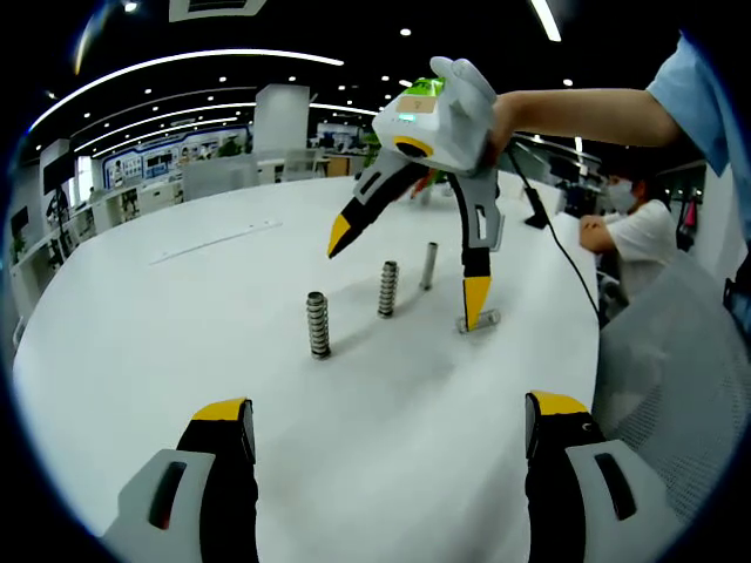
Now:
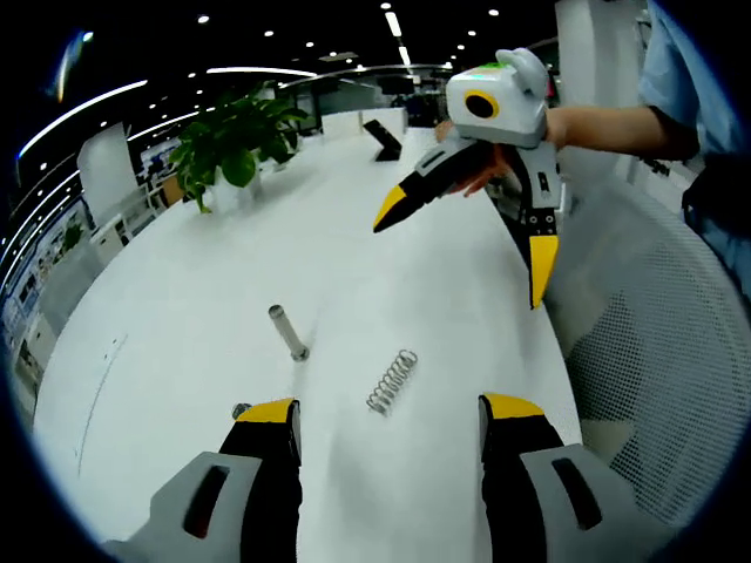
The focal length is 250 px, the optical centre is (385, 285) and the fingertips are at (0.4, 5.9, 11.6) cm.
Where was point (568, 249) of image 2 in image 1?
[629, 327]
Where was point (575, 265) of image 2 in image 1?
[631, 343]
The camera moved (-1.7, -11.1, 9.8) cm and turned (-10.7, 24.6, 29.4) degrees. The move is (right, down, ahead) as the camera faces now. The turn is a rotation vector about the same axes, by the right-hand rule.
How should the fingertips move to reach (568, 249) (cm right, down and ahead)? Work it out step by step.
Match in image 1: (629, 327)
Lens distortion: too large to triangulate
Depth by eye ≈ 22.5 cm
Right of the camera ≈ 20.6 cm
Down from the camera ≈ -4.1 cm
Offset = (right, down, depth) - fingertips = (20.6, -4.1, 22.5) - (0.4, 5.9, 11.6) = (20.2, -10.0, 10.9) cm
Would the fingertips close on that exact spot? no
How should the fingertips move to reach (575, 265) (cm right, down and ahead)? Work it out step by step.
Match in image 1: (631, 343)
Lens distortion: too large to triangulate
Depth by eye ≈ 21.3 cm
Right of the camera ≈ 20.5 cm
Down from the camera ≈ -2.1 cm
Offset = (right, down, depth) - fingertips = (20.5, -2.1, 21.3) - (0.4, 5.9, 11.6) = (20.1, -8.0, 9.7) cm
Would the fingertips close on that exact spot? no
